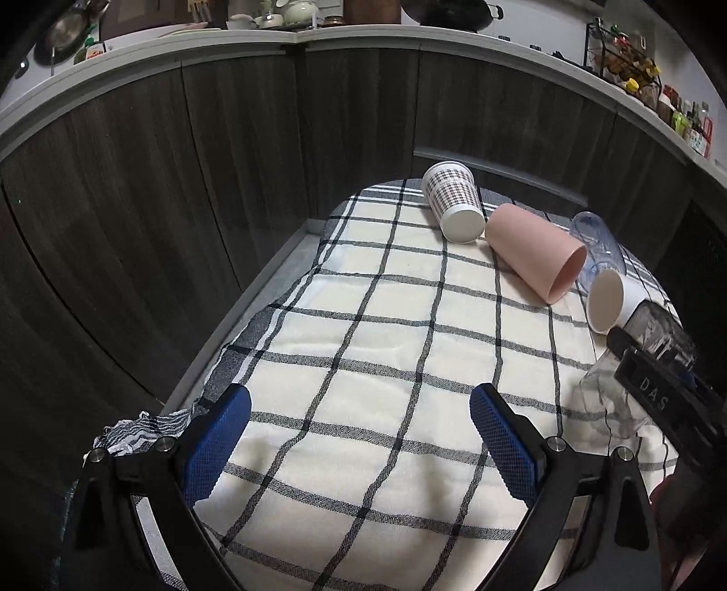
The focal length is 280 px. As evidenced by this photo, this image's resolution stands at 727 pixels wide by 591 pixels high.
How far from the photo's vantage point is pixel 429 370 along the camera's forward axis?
201 millimetres

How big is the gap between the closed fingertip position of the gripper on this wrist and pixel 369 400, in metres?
0.061

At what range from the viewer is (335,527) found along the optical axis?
12.6 cm

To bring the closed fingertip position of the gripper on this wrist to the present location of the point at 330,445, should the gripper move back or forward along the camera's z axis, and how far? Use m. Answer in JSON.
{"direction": "forward", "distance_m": 0.032}

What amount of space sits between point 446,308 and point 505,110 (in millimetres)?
713

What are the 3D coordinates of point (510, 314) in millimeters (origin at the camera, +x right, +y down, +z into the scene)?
(144, 5, 240)

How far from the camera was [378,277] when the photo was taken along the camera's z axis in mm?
266

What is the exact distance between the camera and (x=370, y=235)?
31.5 cm

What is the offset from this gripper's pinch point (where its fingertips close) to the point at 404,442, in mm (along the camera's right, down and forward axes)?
(29, 51, 34)

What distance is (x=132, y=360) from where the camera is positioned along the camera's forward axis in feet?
1.437

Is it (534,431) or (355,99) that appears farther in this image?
(355,99)

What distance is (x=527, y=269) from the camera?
0.790 feet

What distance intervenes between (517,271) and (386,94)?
69.9 centimetres

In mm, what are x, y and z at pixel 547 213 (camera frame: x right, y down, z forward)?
(329, -168, 388)

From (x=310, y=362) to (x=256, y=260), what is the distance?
71.1 centimetres

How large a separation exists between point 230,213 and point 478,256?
0.617 meters

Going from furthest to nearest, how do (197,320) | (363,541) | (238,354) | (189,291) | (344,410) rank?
(197,320), (189,291), (238,354), (344,410), (363,541)

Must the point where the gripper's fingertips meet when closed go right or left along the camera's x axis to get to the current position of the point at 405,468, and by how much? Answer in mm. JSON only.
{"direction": "right", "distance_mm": 29}

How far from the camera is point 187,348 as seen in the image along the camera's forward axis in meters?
0.613

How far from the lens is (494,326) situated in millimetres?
229

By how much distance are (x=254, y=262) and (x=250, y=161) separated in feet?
1.031

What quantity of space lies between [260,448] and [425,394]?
11.9cm

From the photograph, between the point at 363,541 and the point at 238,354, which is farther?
the point at 238,354

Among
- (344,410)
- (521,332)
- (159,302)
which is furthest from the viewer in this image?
(159,302)

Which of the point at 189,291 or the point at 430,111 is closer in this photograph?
the point at 189,291

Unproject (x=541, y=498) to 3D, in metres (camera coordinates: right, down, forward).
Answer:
(0.044, 0.046, 0.045)

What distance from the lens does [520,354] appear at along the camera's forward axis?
210 mm
